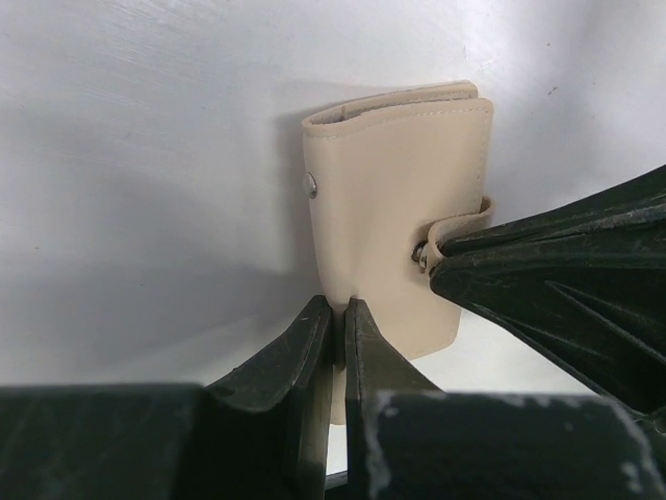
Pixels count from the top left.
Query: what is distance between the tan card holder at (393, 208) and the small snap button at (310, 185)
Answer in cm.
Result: Taking depth into account, the tan card holder at (393, 208) and the small snap button at (310, 185) are 3.1 cm apart.
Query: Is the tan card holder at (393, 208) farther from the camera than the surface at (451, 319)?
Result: no
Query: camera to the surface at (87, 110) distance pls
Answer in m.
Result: In this image, the depth of the surface at (87, 110) is roughly 0.103 m.
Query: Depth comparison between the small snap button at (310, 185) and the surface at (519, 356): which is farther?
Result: Of the small snap button at (310, 185) and the surface at (519, 356), the more distant from the viewpoint is the surface at (519, 356).
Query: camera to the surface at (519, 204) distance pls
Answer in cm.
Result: The z-distance from the camera to the surface at (519, 204) is 19.8 cm.
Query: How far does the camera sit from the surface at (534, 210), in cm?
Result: The camera sees the surface at (534, 210) at a depth of 20.6 cm.
